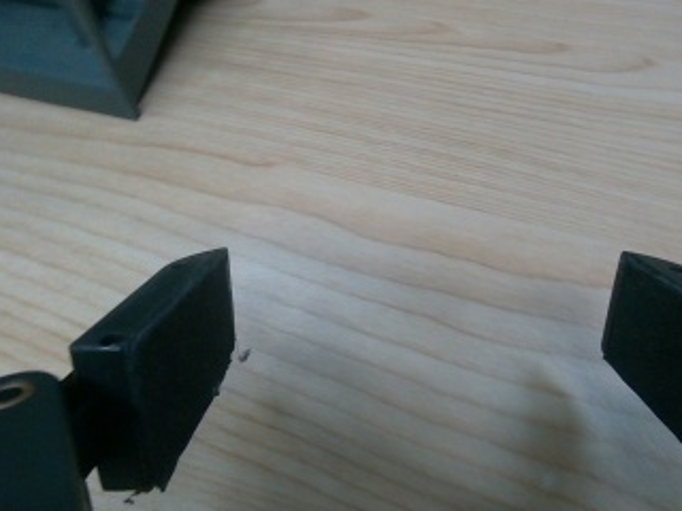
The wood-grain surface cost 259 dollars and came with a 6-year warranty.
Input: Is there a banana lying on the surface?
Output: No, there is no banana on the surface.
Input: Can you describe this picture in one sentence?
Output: Two black gripper fingers are spread apart over a light wood-grain surface, with part of a dark-edged object with a bluish interior in the top left corner.
Input: Let me know the depth of the point at [629, 369].
Output: 8.3 cm
Input: From where the camera stands, is the point at [391, 405] or the point at [50, 54] closer?
Output: the point at [391, 405]
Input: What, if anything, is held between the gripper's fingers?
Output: The gripper isn't holding anything.
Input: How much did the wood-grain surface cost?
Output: It cost 259 dollars.
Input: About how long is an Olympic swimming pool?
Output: 50 metres
